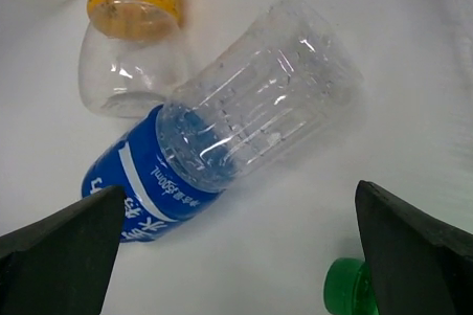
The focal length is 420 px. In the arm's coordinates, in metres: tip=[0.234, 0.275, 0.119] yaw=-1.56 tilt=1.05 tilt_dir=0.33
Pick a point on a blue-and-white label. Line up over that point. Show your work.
Blue-and-white label: at (160, 201)
Going straight down, the gripper lands at: (325, 189)
Error right in the image ≈ -0.068 m
Error up in the image ≈ -0.004 m
Image right, in the arm's axes = (cos(yaw), sin(yaw)) = (cos(-1.56), sin(-1.56)) = (0.011, -1.000)
Image up, in the arm's axes = (-sin(yaw), cos(yaw)) = (1.000, 0.011)
Move = error right × image right + error up × image up = -0.068 × (0.011, -1.000) + (-0.004) × (1.000, 0.011) = (-0.005, 0.068) m
Goal = tip + move = (0.234, 0.275) + (-0.005, 0.068) = (0.229, 0.343) m
Distance to move = √((-0.005)² + 0.068²) = 0.068 m
Already lined up (within 0.02 m)? 0.068 ≥ 0.02, so no
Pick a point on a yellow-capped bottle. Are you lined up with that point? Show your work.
Yellow-capped bottle: at (132, 53)
Going straight down, the gripper lands at: (325, 189)
Error right in the image ≈ -0.100 m
Error up in the image ≈ 0.081 m
Image right, in the arm's axes = (cos(yaw), sin(yaw)) = (cos(-1.56), sin(-1.56)) = (0.011, -1.000)
Image up, in the arm's axes = (-sin(yaw), cos(yaw)) = (1.000, 0.011)
Move = error right × image right + error up × image up = -0.100 × (0.011, -1.000) + 0.081 × (1.000, 0.011) = (0.080, 0.101) m
Goal = tip + move = (0.234, 0.275) + (0.080, 0.101) = (0.314, 0.376) m
Distance to move = √(0.080² + 0.101²) = 0.129 m
Lined up (within 0.02 m)? 0.129 ≥ 0.02, so no
